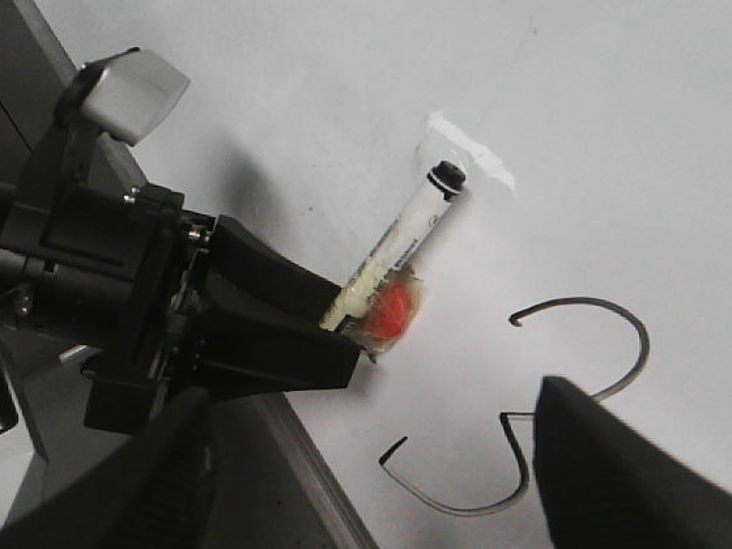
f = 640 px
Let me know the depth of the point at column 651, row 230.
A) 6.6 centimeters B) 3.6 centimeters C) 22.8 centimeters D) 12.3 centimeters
C
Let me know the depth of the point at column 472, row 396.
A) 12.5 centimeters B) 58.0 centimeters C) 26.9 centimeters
C
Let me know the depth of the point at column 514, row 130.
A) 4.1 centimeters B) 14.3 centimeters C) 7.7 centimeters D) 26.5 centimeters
D
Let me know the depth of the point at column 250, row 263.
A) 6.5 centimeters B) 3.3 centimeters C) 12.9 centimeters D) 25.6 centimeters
D
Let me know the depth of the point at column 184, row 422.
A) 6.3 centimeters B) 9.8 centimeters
B
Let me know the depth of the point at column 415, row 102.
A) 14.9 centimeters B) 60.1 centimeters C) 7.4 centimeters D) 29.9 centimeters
D
